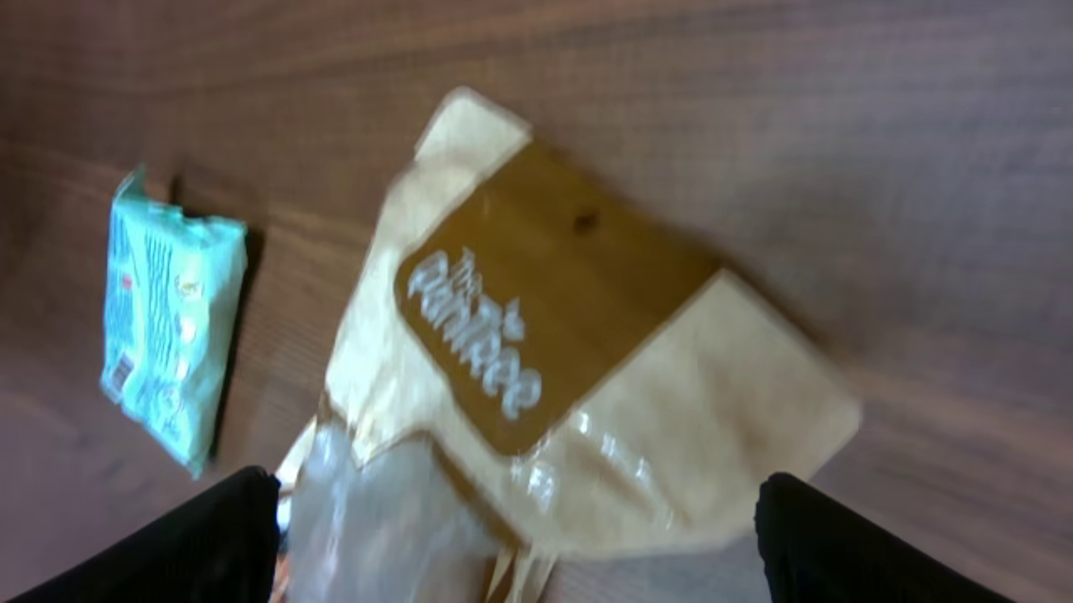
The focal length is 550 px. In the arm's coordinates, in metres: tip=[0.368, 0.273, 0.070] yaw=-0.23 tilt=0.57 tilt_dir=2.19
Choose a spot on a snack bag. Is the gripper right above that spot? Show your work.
Snack bag: at (557, 340)
Going straight down, the gripper lands at: (576, 458)
Offset right in the picture ≈ -0.008 m
Offset up in the picture ≈ 0.024 m
Picture right, in the arm's axes = (cos(yaw), sin(yaw)) = (cos(-0.23), sin(-0.23)) = (0.974, -0.228)
Picture up, in the arm's axes = (-sin(yaw), cos(yaw)) = (0.228, 0.974)
Move = offset right × picture right + offset up × picture up = -0.008 × (0.974, -0.228) + 0.024 × (0.228, 0.974) = (-0.002, 0.025) m
New position = tip + move = (0.368, 0.273) + (-0.002, 0.025) = (0.366, 0.298) m
Length of the move = √((-0.002)² + 0.025²) = 0.025 m
Lined up (within 0.02 m)? 0.025 ≥ 0.02, so no
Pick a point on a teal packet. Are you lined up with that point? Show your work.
Teal packet: at (176, 257)
Going straight down, the gripper lands at: (576, 458)
Offset right in the picture ≈ -0.188 m
Offset up in the picture ≈ 0.042 m
Picture right, in the arm's axes = (cos(yaw), sin(yaw)) = (cos(-0.23), sin(-0.23)) = (0.974, -0.228)
Picture up, in the arm's axes = (-sin(yaw), cos(yaw)) = (0.228, 0.974)
Move = offset right × picture right + offset up × picture up = -0.188 × (0.974, -0.228) + 0.042 × (0.228, 0.974) = (-0.174, 0.084) m
New position = tip + move = (0.368, 0.273) + (-0.174, 0.084) = (0.194, 0.357) m
Length of the move = √((-0.174)² + 0.084²) = 0.193 m
Lined up (within 0.02 m)? 0.193 ≥ 0.02, so no
